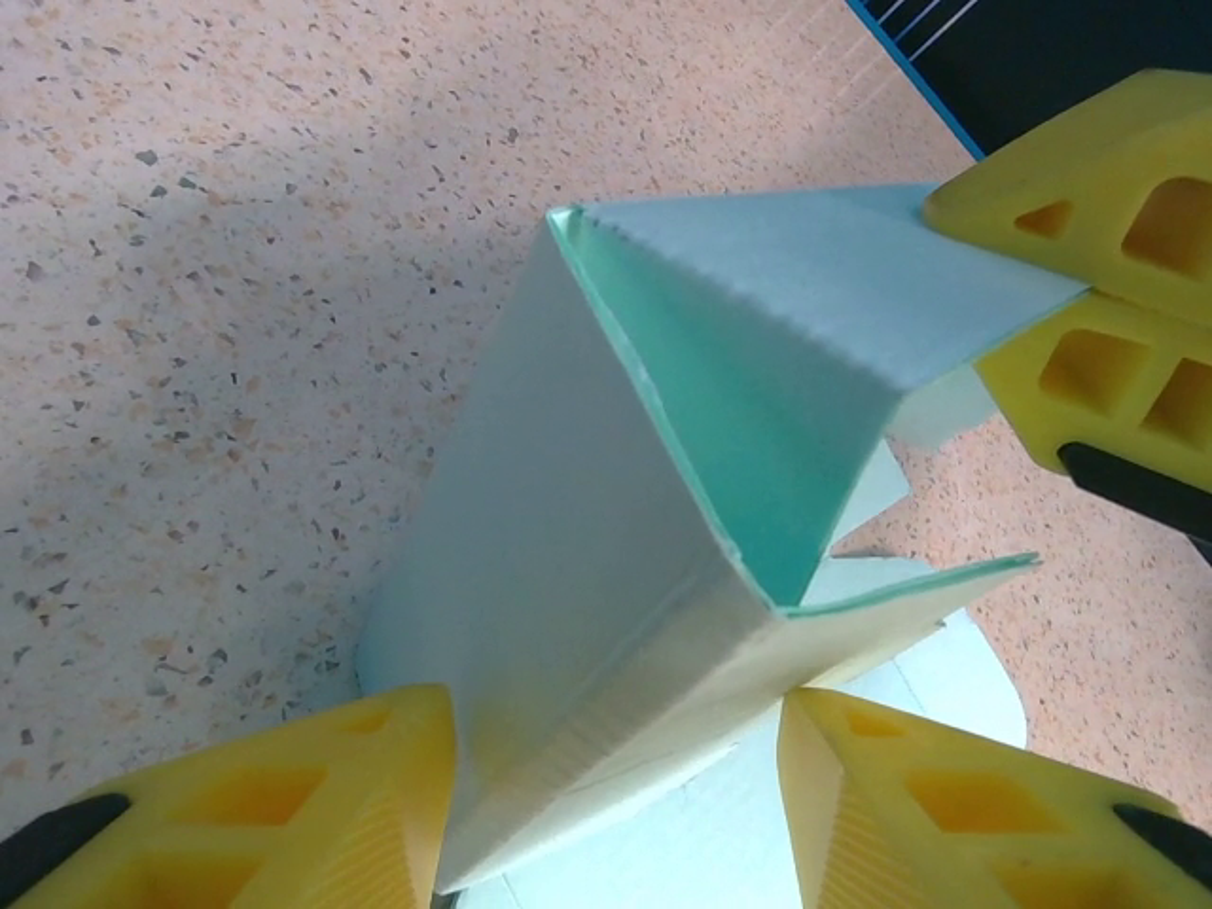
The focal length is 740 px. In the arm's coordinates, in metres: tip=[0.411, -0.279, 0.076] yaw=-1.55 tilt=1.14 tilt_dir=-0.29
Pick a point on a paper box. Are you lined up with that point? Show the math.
Paper box: pixel (625, 550)
Going straight down, the gripper lands at: (615, 724)
Error right in the image ≈ -0.019 m
Error up in the image ≈ 0.007 m
Image right, in the arm's axes = (cos(yaw), sin(yaw)) = (cos(-1.55), sin(-1.55)) = (0.021, -1.000)
Image up, in the arm's axes = (-sin(yaw), cos(yaw)) = (1.000, 0.021)
Move = error right × image right + error up × image up = -0.019 × (0.021, -1.000) + 0.007 × (1.000, 0.021) = (0.007, 0.019) m
New position = tip + move = (0.411, -0.279) + (0.007, 0.019) = (0.418, -0.260) m
Length of the move = √(0.007² + 0.019²) = 0.02025 m
Lined up (within 0.02 m)? 0.02025 ≥ 0.02, so no
